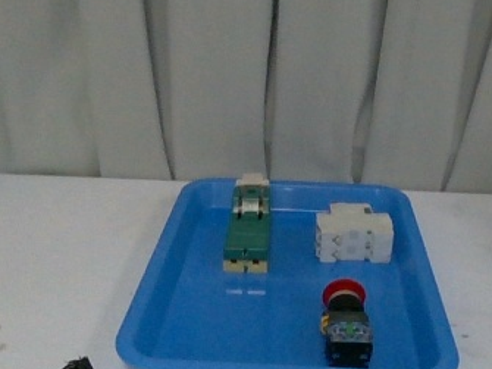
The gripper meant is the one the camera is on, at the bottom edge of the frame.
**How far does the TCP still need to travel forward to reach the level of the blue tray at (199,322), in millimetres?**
337 mm forward.

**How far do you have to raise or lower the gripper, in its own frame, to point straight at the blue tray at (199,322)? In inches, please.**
You'd move 9.8 in down.

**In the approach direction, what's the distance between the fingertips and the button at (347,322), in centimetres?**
About 29.6 cm along the axis.

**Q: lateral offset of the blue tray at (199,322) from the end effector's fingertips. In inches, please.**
Probably 2.8 in left.

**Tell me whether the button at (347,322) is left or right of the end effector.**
It's right for the button at (347,322).

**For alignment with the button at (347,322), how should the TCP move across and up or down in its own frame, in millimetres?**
It's 53 mm right and 219 mm down.

